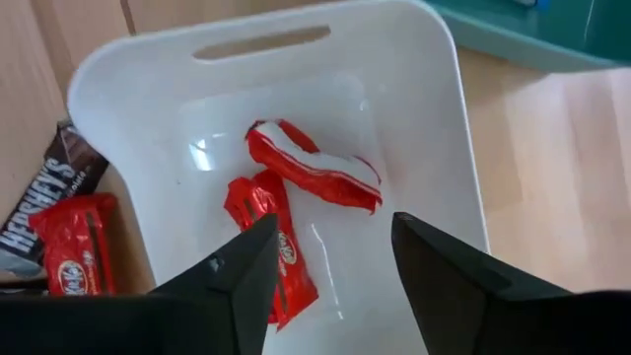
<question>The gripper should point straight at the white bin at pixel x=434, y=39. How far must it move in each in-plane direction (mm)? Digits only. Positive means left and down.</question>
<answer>(-36, -61)</answer>
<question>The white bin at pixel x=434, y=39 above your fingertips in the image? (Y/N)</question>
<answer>Y.</answer>
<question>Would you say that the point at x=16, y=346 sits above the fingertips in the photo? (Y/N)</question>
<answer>N.</answer>
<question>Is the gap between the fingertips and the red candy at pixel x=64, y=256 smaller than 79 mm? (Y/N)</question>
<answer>N.</answer>
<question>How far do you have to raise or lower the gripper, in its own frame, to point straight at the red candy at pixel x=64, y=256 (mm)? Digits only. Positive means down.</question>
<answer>37</answer>
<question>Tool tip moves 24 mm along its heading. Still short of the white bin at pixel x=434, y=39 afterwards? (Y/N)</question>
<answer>Y.</answer>
